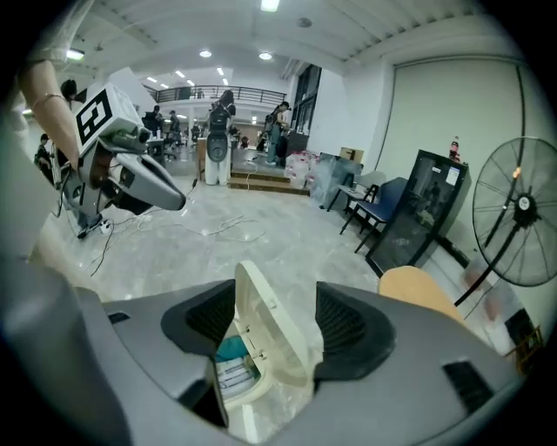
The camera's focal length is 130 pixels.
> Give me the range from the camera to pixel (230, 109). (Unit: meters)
1.63
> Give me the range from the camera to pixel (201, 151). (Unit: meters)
1.95
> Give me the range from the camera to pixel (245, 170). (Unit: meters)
2.39
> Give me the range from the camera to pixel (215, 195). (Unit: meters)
1.76
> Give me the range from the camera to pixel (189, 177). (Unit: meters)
2.34
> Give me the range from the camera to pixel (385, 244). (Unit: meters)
0.91
